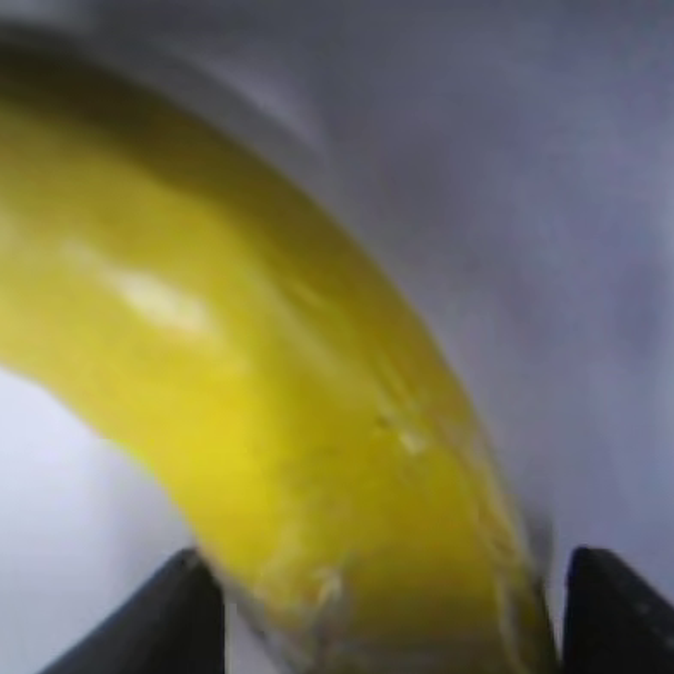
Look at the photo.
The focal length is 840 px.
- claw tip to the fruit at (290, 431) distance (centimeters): 4.6
